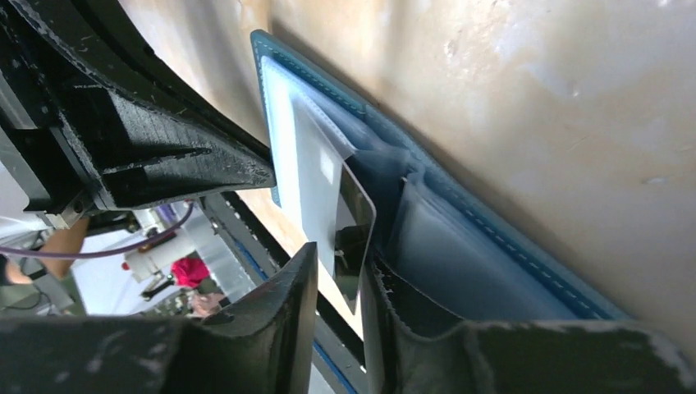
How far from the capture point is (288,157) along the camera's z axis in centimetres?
15.3

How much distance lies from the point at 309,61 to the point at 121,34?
95 millimetres

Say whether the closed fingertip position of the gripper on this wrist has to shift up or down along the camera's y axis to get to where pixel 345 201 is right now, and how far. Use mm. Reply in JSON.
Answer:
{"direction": "up", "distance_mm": 20}

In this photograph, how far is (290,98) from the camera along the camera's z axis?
12.3 centimetres

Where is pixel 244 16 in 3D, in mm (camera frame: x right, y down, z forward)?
(-44, -77, 148)

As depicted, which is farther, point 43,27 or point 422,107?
point 43,27

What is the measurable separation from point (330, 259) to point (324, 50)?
91 mm

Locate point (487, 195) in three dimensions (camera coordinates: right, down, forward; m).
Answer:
(0.035, -0.001, 0.090)

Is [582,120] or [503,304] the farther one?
[503,304]

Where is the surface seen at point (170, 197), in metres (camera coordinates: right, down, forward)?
(-0.090, -0.001, 0.179)

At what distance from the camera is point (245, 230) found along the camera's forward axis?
0.344m

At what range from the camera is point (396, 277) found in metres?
0.103

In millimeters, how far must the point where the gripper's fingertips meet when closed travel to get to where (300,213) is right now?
32

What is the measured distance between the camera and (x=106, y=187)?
0.543 feet

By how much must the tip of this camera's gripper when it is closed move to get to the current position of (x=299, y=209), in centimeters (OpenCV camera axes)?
(-1.9, -1.6, 2.2)

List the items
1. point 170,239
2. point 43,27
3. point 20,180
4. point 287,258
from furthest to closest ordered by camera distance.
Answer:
point 170,239 > point 287,258 > point 20,180 > point 43,27

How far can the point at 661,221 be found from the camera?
0.203 feet

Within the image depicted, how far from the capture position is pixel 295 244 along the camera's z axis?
0.243 metres

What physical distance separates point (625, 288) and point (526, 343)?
5.8cm

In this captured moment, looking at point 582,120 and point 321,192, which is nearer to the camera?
point 582,120

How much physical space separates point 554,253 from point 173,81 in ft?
0.554

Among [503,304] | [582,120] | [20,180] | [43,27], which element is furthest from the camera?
[20,180]

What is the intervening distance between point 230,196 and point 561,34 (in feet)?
1.088

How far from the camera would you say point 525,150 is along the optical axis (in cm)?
7.6

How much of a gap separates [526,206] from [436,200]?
2.3cm

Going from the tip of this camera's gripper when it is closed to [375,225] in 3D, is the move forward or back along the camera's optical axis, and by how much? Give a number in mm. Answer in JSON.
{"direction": "back", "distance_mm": 34}

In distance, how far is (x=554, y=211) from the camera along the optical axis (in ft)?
0.255
